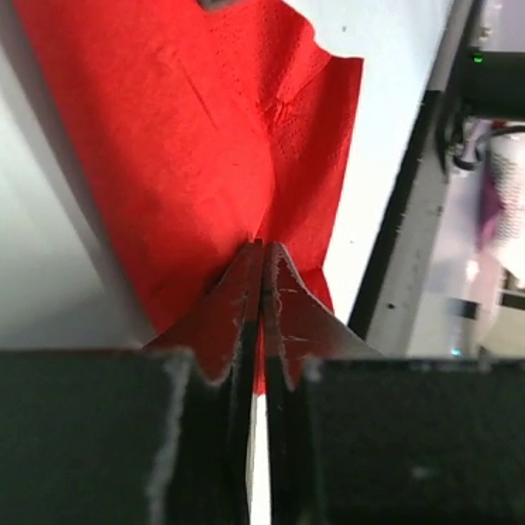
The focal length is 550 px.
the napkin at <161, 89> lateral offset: Left: 1.7 cm.
